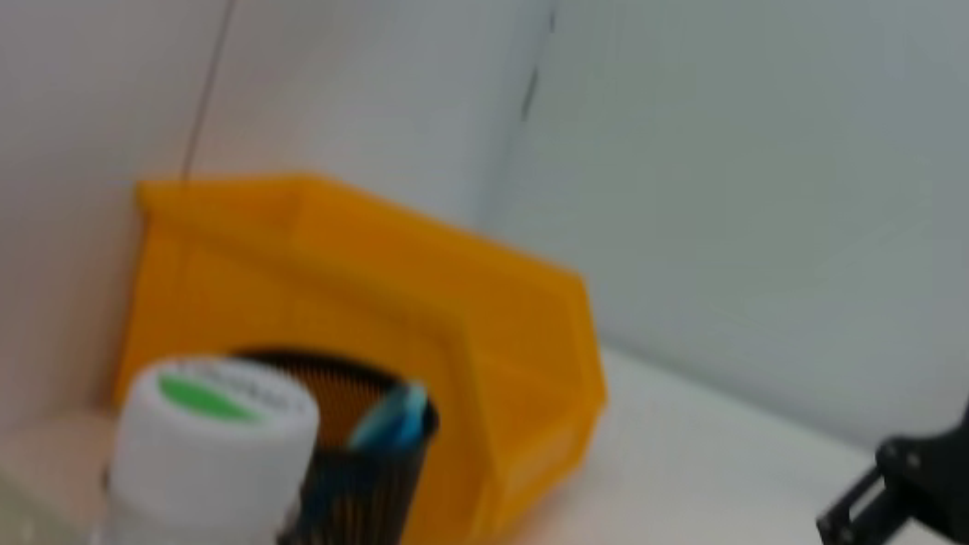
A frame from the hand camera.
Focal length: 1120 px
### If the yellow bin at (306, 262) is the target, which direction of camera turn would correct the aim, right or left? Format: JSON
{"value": "left"}

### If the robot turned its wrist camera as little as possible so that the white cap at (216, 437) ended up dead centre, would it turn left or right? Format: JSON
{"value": "left"}

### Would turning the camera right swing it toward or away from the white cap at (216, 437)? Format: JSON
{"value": "away from"}

